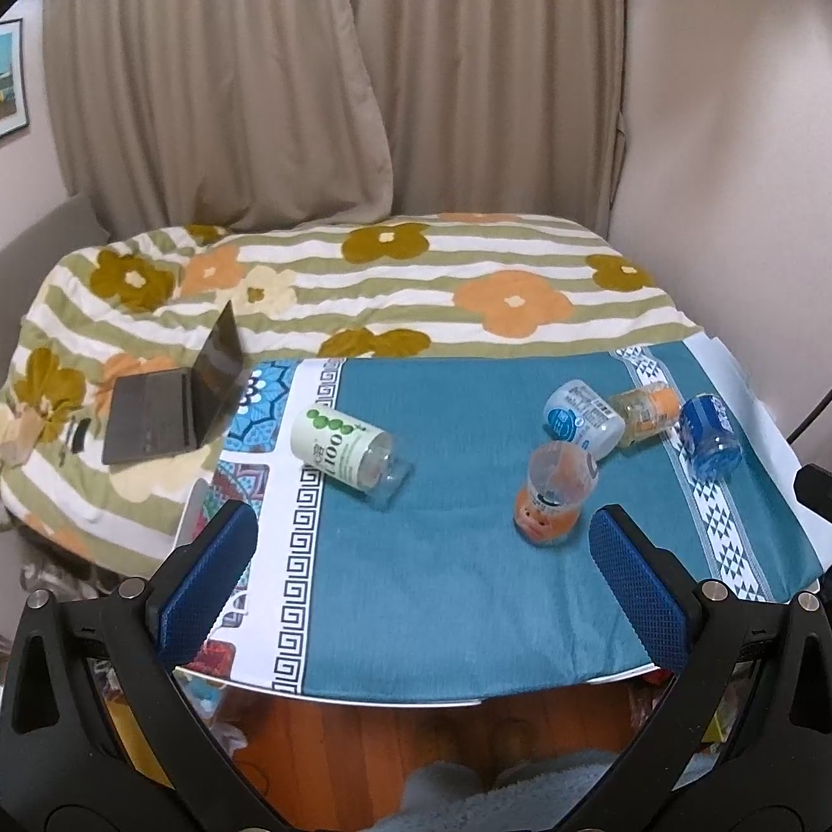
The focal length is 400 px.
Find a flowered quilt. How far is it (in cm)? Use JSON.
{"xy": [365, 276], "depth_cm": 101.5}
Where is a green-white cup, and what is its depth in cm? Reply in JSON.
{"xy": [347, 453], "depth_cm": 34.7}
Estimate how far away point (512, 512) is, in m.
0.36
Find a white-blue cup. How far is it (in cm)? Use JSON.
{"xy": [582, 420], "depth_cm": 37.4}
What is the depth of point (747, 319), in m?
0.78
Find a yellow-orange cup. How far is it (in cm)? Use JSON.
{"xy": [646, 410], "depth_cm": 37.7}
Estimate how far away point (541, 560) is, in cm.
32.7
